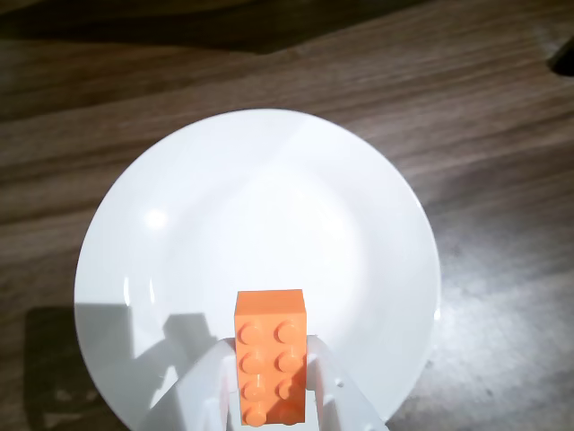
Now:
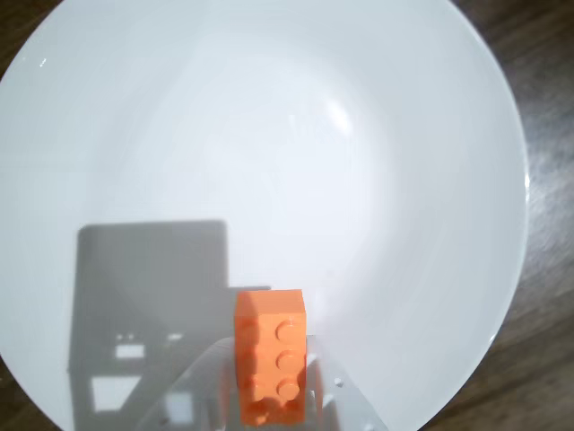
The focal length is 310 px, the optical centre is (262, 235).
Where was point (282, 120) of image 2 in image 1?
[304, 226]
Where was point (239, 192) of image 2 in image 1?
[266, 261]
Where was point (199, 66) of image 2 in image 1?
[263, 182]
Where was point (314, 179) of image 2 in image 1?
[316, 266]
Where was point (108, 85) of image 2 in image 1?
[206, 177]
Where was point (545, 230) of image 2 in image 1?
[451, 336]
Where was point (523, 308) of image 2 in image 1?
[432, 384]
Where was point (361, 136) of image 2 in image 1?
[350, 248]
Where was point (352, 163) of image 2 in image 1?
[341, 263]
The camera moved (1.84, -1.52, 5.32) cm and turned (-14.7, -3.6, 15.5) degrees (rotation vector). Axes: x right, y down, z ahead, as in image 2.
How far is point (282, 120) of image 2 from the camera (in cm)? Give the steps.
Same point in image 1: (304, 226)
Lens distortion: small
With the camera's turn undone = (304, 226) rotated by (14.7, 3.6, -15.5) degrees = (311, 130)
Disparity in x = 311 - 282 = 29 px
Pixels from centre = 311 - 262 = 49 px
Depth = (focal length * move right - pixels from centre * move ahead) / disparity = (310 * 1.84 - 49 * 5.32) / 29 = (570.4 - 260.68) / 29 = 309.72 / 29 = 10.7 cm
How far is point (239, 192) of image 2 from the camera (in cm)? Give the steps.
Same point in image 1: (266, 261)
Lens distortion: small
With the camera's turn undone = (266, 261) rotated by (14.7, 3.6, -15.5) degrees = (282, 177)
Disparity in x = 282 - 239 = 43 px
Pixels from centre = 282 - 262 = 20 px
Depth = (focal length * move right - pixels from centre * move ahead) / disparity = (310 * 1.84 - 20 * 5.32) / 43 = (570.4 - 106.4) / 43 = 464 / 43 = 10.8 cm
